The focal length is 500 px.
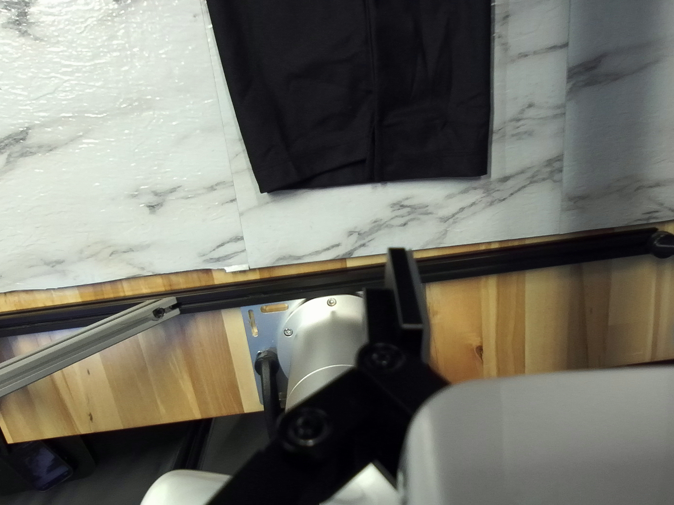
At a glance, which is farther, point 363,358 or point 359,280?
point 359,280

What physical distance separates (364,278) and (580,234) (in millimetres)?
218

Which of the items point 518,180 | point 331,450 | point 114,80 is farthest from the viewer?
point 518,180

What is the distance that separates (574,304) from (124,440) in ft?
2.903

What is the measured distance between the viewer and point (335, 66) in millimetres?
431

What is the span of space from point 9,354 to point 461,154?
0.495 m

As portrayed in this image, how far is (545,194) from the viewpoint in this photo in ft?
1.572

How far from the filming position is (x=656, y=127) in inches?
18.13

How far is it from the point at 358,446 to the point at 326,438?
0.037 ft

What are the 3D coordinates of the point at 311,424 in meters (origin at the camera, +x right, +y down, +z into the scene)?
(-0.005, 0.032, 0.094)

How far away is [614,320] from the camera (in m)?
0.535

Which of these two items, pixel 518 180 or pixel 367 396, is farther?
pixel 518 180

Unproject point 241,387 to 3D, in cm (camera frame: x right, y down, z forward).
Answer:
(-10.5, 14.8, 55.0)

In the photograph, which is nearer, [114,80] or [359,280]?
[114,80]

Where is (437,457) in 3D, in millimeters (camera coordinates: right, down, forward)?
(14, 28, 69)

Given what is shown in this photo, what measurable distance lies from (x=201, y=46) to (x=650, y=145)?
1.356 ft

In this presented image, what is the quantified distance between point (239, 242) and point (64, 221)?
0.539 feet

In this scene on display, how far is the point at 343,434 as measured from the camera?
95 mm

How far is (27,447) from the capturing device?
78.9cm

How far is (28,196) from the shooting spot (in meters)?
0.466

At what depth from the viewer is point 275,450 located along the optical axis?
0.094 metres

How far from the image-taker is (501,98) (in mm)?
448

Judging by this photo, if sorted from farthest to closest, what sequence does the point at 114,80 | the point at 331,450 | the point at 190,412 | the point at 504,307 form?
the point at 190,412 > the point at 504,307 > the point at 114,80 > the point at 331,450
